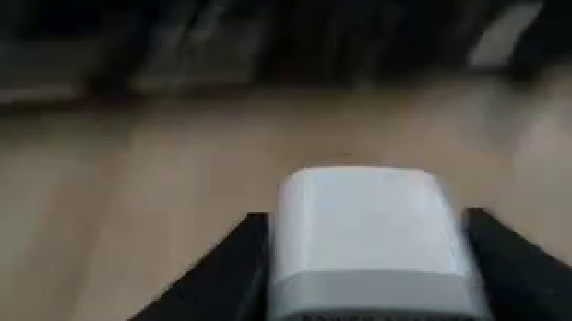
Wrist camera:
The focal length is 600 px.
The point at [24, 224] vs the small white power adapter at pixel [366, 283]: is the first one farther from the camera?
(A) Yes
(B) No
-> (A)
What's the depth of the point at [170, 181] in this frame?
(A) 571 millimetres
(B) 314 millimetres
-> (B)
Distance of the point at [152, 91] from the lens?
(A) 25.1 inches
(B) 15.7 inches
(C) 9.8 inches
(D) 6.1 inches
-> (B)
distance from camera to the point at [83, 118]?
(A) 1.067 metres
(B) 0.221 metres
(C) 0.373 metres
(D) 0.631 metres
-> (C)
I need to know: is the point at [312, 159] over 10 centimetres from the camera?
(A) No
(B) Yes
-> (B)
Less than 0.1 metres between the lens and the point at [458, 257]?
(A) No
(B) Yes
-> (B)
